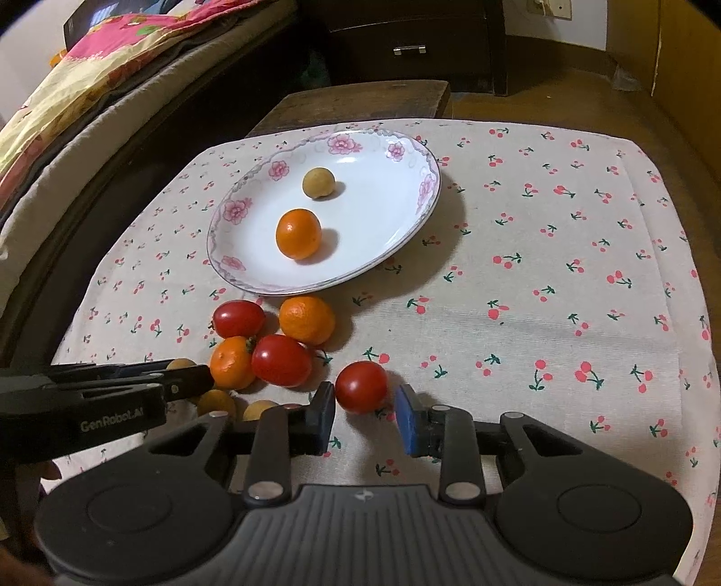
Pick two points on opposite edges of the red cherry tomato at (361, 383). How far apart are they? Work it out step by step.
True span ≈ 2.7 cm
Edges: (361, 361), (361, 413)
Apparent span = 413 - 361 = 52 px
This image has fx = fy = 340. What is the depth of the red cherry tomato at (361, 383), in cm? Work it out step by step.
Distance from the camera = focal length · true span / apparent span = 340 · 2.7 / 52 = 17.7 cm
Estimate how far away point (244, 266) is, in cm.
24.0
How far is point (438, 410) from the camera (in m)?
0.102
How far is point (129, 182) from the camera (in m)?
0.373
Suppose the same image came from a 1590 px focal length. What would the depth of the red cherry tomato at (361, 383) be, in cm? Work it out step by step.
Distance from the camera = focal length · true span / apparent span = 1590 · 2.7 / 52 = 82.6 cm
